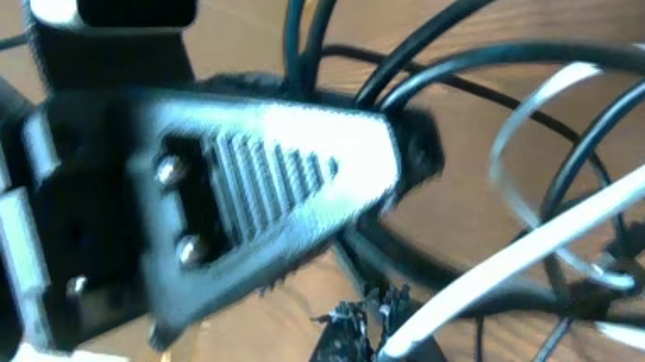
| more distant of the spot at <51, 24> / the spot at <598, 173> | The spot at <598, 173> |
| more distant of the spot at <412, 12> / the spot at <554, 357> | The spot at <412, 12> |
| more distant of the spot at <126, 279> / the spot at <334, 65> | The spot at <334, 65> |
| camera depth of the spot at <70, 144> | 0.136 m |
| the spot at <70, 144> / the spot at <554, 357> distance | 0.271 m |
